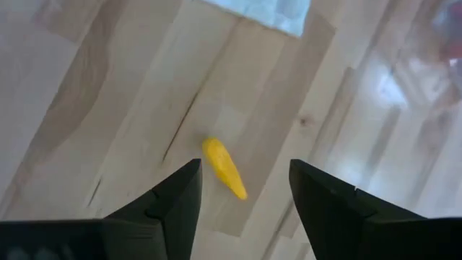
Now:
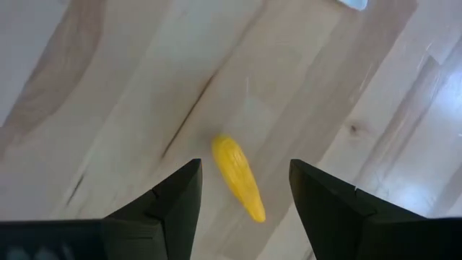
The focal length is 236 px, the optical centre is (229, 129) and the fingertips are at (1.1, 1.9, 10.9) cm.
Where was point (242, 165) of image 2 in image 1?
[226, 157]
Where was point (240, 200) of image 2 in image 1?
[226, 183]
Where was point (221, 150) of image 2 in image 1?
[210, 148]
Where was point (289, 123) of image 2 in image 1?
[256, 121]
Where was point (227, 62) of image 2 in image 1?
[208, 79]
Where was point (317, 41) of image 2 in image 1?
[271, 61]
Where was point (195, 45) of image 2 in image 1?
[183, 68]
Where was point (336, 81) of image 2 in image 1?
[287, 88]
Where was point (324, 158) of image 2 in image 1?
[284, 145]
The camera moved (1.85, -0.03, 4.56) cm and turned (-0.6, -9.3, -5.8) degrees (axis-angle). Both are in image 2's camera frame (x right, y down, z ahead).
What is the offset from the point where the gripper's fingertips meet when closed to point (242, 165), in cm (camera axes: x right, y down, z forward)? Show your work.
In image 1: (226, 157)
Lens distortion: small
Corrected for the turn = (226, 157) rotated by (0.6, 9.3, 5.8) degrees = (262, 156)
Parallax in x = 262 - 242 = 20 px
Pixels from centre = 262 - 229 = 33 px
Depth = (focal length × move right - pixels from centre × move ahead) / parallax = (236 × 1.85 - 33 × 4.56) / 20 = (436.6 - 150.48) / 20 = 286.12 / 20 = 14.3 cm
Right of the camera = (x - centre x) × depth / focal length = (242 - 229) × 14.3 / 236 = 0.8 cm
Down from the camera = (y - centre y) × depth / focal length = (165 - 129) × 14.3 / 236 = 2.2 cm
From the fingertips = (right, down, depth) - fingertips = (0.8, 2.2, 14.3) - (1.1, 1.9, 10.9) = (-0.3, 0.3, 3.4) cm
Is that point where the fingertips would close? no
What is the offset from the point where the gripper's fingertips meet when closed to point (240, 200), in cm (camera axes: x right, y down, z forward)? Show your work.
In image 1: (226, 183)
Lens distortion: small
Corrected for the turn = (226, 183) rotated by (0.6, 9.3, 5.8) degrees = (259, 182)
Parallax in x = 259 - 240 = 19 px
Pixels from centre = 259 - 229 = 30 px
Depth = (focal length × move right - pixels from centre × move ahead) / parallax = (236 × 1.85 - 30 × 4.56) / 19 = (436.6 - 136.8) / 19 = 299.8 / 19 = 15.8 cm
Right of the camera = (x - centre x) × depth / focal length = (240 - 229) × 15.8 / 236 = 0.7 cm
Down from the camera = (y - centre y) × depth / focal length = (200 - 129) × 15.8 / 236 = 4.8 cm
From the fingertips = (right, down, depth) - fingertips = (0.7, 4.8, 15.8) - (1.1, 1.9, 10.9) = (-0.4, 2.9, 4.9) cm
Is that point where the fingertips would close? no
